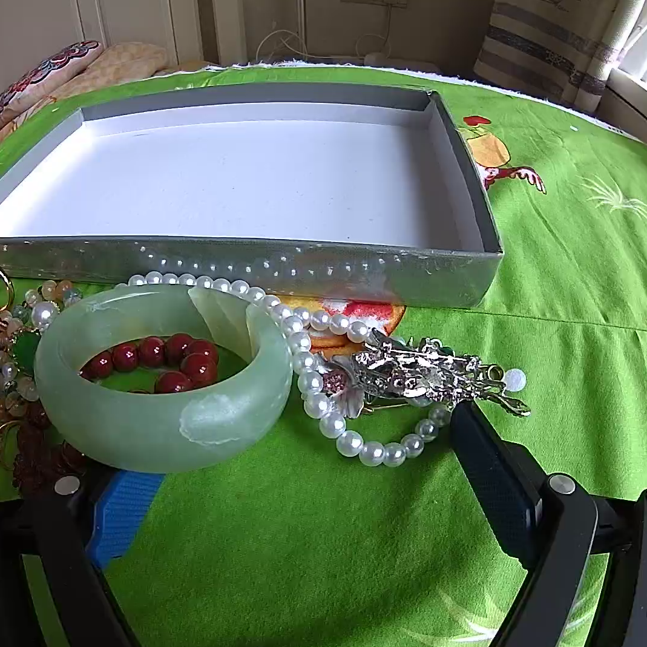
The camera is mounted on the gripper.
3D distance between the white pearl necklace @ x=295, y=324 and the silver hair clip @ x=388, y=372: 35 mm
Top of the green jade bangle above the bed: 47 mm
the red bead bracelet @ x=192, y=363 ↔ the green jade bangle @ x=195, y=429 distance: 46 mm
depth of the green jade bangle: 75 mm
